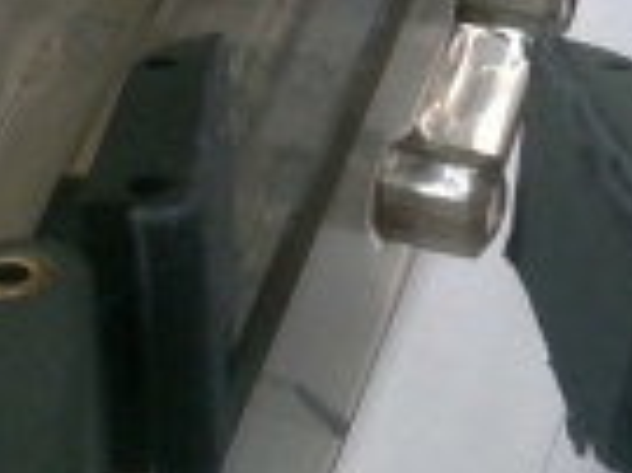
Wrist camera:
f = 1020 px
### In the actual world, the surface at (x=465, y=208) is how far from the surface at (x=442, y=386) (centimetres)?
around 8.9 cm

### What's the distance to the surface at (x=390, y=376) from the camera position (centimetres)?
around 18.3 cm

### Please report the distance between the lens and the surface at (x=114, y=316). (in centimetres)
around 8.2 cm

